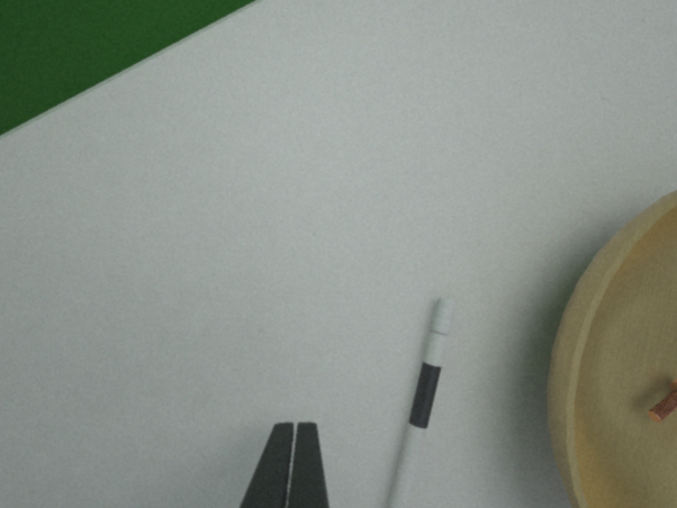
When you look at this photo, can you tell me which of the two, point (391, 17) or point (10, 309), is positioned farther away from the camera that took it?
point (391, 17)
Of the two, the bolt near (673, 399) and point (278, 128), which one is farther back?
the bolt near (673, 399)
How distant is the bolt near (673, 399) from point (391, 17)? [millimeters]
204 mm
